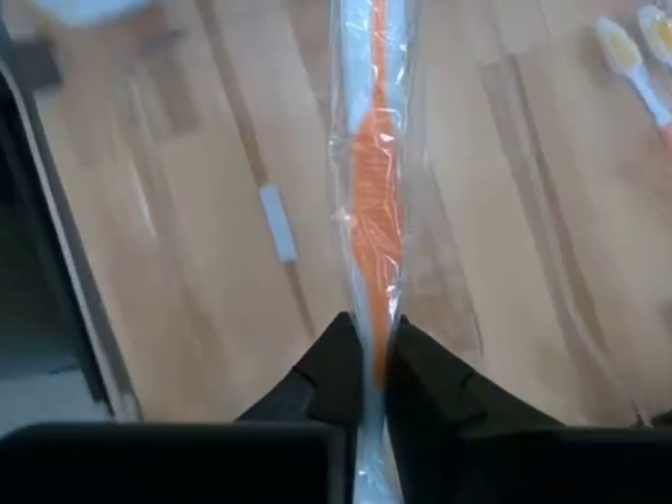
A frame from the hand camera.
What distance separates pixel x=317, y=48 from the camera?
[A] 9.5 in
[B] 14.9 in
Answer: [A] 9.5 in
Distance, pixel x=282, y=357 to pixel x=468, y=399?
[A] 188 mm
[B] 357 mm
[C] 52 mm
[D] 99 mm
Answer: [A] 188 mm
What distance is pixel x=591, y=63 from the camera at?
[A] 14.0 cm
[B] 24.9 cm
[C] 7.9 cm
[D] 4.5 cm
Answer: [B] 24.9 cm
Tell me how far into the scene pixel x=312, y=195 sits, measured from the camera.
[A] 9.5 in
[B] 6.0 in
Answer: [A] 9.5 in
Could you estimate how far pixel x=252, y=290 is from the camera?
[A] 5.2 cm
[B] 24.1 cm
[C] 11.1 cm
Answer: [B] 24.1 cm
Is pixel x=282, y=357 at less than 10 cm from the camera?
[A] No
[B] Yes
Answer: [A] No
